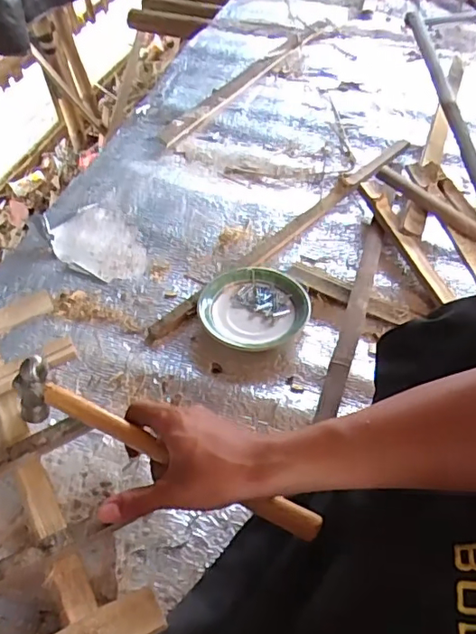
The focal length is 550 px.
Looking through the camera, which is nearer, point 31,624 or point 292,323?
point 31,624

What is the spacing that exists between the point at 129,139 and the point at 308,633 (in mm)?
768

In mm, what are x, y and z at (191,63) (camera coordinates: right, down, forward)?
(-87, -470, 1009)

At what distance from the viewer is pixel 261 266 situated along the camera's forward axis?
2.354ft

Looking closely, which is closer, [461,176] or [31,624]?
[31,624]

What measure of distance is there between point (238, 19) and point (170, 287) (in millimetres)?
731

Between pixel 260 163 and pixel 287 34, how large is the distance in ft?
1.28

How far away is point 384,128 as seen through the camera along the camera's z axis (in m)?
0.89

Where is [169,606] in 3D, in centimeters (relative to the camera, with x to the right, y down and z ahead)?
(-5.8, 24.6, 47.0)

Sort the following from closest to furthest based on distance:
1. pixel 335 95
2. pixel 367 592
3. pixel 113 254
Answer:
1. pixel 367 592
2. pixel 113 254
3. pixel 335 95

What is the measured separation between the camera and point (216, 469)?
384 millimetres

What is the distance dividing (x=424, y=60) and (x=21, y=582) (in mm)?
1024

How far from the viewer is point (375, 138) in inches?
34.70

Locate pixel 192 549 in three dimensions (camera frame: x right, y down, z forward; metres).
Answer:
(-0.041, 0.211, 0.500)

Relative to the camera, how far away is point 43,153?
1.67 meters

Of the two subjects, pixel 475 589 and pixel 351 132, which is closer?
pixel 475 589

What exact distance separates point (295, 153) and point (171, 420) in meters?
0.59

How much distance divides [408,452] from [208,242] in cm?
46.0

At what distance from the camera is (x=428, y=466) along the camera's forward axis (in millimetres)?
356

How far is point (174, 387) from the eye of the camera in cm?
61.1

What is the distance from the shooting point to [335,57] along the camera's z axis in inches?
39.72

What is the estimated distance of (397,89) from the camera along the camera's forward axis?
37.58 inches

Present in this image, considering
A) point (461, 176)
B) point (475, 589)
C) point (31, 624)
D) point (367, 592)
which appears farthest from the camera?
point (461, 176)
